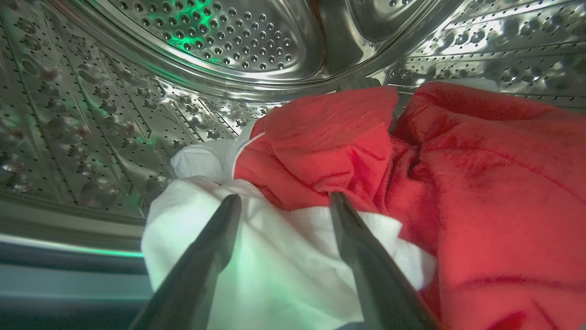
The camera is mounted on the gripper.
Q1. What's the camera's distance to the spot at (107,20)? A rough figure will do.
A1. 26 cm.

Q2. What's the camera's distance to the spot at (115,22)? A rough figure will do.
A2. 26 cm.

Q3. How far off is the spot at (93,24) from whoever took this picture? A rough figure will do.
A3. 25 cm.

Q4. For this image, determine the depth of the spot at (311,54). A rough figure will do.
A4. 33 cm.

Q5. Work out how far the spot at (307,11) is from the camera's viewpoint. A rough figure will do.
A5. 28 cm.

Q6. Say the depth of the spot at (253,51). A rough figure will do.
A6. 32 cm.

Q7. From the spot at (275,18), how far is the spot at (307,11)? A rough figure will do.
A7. 4 cm.

